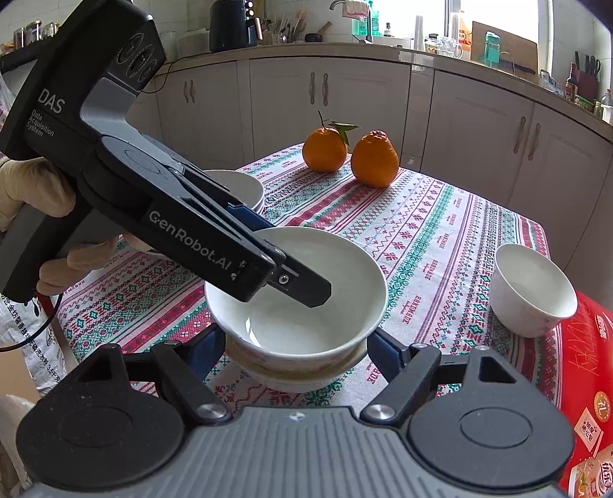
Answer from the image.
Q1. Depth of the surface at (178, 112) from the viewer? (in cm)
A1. 150.3cm.

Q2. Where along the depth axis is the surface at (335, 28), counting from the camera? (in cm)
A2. 117.5cm.

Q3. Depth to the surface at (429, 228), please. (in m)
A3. 0.362m.

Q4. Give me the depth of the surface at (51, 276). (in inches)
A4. 4.6in.

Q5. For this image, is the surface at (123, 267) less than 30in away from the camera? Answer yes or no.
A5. Yes.

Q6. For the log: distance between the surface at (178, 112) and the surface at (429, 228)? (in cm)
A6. 172.4cm.

